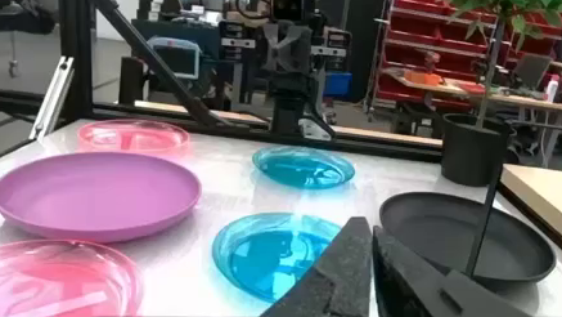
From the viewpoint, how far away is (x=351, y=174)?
623 mm

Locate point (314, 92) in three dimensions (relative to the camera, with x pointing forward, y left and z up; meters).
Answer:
(0.721, -0.059, 0.114)

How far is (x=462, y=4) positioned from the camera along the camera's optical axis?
0.58 m

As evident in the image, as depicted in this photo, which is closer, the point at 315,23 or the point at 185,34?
the point at 315,23

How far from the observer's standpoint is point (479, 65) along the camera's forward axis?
349.3 centimetres

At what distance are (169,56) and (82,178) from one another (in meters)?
2.22

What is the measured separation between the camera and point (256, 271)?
15.25 inches

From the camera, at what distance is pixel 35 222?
0.42 meters

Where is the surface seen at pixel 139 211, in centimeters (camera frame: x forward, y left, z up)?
(46.0, 14.8, -5.7)

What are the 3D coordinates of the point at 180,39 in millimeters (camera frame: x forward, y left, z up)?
(2601, 596, 718)

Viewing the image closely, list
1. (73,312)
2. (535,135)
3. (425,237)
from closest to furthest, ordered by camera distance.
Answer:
(73,312) → (425,237) → (535,135)

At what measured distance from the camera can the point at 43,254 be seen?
14.67 inches

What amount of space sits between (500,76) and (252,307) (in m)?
3.40

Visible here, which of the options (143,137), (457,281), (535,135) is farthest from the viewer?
(535,135)

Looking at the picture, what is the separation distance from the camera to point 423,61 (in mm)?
3788

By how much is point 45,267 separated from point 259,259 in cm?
17.8

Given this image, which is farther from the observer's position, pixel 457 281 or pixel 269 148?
pixel 269 148

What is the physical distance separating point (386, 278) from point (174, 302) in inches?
11.53

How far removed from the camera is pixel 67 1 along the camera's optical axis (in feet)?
2.23

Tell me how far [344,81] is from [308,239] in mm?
3666

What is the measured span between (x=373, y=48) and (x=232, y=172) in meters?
3.72

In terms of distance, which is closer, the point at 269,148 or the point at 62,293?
the point at 62,293

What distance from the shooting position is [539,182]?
27.3 cm
